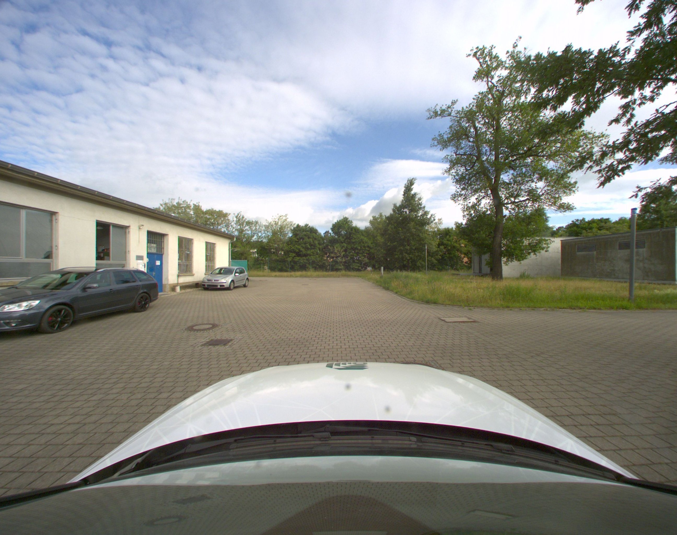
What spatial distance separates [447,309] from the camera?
328 inches

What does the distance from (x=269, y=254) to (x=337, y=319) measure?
46.4 meters

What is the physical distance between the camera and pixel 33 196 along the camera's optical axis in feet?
25.6

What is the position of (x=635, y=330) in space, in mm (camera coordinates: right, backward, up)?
(6392, -5542, -1382)

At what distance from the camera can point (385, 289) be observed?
1526cm

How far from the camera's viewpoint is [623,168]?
12.1 ft

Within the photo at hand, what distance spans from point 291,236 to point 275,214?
19.5ft

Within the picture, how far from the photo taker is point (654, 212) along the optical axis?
35905 millimetres

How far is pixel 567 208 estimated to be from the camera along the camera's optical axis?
1780cm

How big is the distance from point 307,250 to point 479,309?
166 feet

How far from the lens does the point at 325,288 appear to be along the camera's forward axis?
16844mm

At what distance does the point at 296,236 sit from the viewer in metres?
53.7

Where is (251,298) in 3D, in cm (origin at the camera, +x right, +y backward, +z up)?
(-414, -1145, -147)

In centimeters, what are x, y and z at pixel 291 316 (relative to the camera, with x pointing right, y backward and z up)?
(-162, -788, -155)

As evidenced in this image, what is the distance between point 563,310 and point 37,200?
1672 centimetres

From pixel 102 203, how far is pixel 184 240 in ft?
18.4

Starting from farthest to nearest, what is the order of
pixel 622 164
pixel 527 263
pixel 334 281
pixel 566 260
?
pixel 527 263 → pixel 566 260 → pixel 334 281 → pixel 622 164

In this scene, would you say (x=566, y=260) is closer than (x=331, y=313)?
No

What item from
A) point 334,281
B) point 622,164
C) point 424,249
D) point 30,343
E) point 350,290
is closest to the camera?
point 622,164

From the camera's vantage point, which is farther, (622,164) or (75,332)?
(75,332)

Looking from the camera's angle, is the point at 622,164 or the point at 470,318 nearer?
the point at 622,164

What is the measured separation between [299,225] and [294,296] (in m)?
40.8

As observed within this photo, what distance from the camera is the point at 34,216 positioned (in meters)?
7.89
